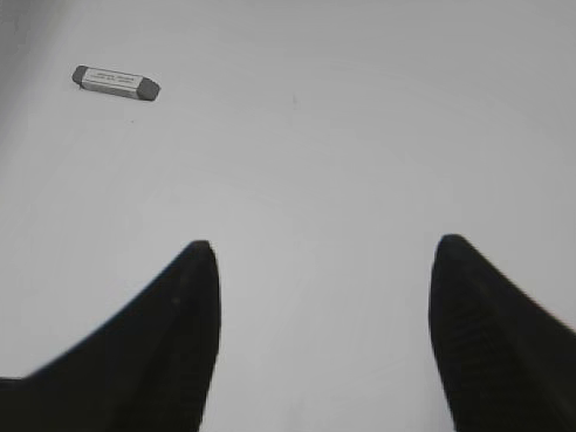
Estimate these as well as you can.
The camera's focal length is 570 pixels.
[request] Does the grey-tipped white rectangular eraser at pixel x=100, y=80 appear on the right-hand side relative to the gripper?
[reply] No.
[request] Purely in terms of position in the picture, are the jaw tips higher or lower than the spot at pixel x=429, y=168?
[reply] Lower.
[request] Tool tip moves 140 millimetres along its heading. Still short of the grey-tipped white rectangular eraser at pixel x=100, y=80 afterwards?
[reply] Yes.
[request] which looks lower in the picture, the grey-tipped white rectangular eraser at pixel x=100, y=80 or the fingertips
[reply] The fingertips.
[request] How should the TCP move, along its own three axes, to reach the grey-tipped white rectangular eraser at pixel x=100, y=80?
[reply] 168 millimetres left / 52 millimetres down / 334 millimetres forward.
